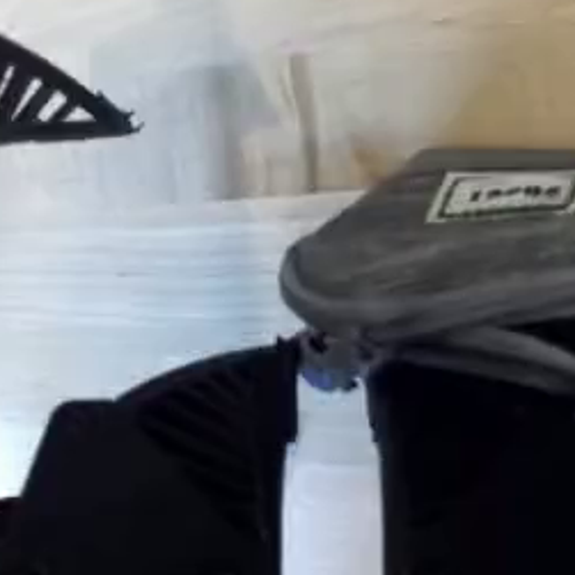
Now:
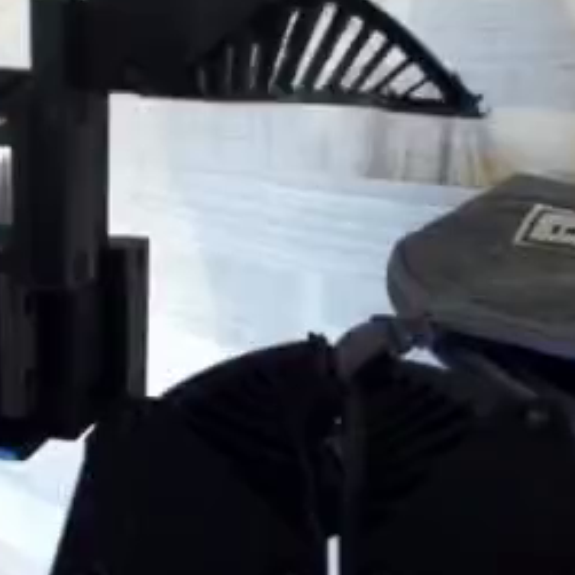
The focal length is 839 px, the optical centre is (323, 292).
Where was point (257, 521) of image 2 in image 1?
on the gripper
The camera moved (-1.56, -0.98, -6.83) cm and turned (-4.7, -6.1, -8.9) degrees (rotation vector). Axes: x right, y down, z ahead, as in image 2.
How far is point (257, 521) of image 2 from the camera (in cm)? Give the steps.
Same point in image 1: it moves with the camera, so can't triangulate
Depth ≈ 12.5 cm
